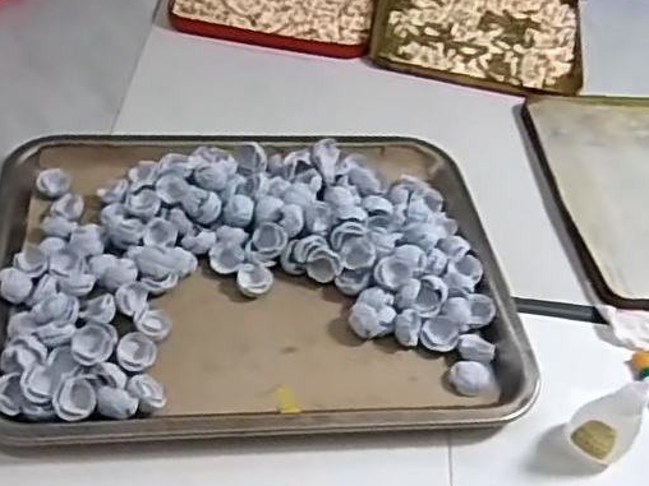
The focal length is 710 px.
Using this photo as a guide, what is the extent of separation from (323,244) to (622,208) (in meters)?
0.26

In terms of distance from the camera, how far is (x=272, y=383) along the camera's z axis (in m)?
0.44

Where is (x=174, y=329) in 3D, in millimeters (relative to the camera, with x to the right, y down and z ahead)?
(-99, 57, 459)

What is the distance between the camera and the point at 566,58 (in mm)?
730

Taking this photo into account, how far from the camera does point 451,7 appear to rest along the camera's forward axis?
0.77m

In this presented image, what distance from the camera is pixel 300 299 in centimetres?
49.2

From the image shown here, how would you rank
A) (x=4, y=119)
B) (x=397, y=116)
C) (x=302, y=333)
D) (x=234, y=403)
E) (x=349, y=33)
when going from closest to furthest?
(x=234, y=403), (x=302, y=333), (x=4, y=119), (x=397, y=116), (x=349, y=33)

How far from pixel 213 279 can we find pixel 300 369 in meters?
0.09

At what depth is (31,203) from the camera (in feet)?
1.69

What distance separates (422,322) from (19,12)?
1.628 feet

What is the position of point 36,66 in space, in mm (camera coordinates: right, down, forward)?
(-256, -156, 622)

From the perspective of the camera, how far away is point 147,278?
469 mm

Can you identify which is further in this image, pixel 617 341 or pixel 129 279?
pixel 617 341

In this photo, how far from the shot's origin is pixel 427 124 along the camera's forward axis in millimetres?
644

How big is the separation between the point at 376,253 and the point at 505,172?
0.18 m

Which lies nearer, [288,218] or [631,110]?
[288,218]

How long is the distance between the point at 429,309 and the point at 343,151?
0.542 ft

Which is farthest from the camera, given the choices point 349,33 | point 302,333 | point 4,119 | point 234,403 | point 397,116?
point 349,33

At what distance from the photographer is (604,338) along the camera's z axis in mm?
518

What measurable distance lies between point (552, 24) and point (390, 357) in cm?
45.5

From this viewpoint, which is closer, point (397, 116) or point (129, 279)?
point (129, 279)

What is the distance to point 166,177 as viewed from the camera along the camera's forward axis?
0.52m

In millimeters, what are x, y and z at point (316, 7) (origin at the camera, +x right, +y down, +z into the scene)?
(-11, -232, 727)
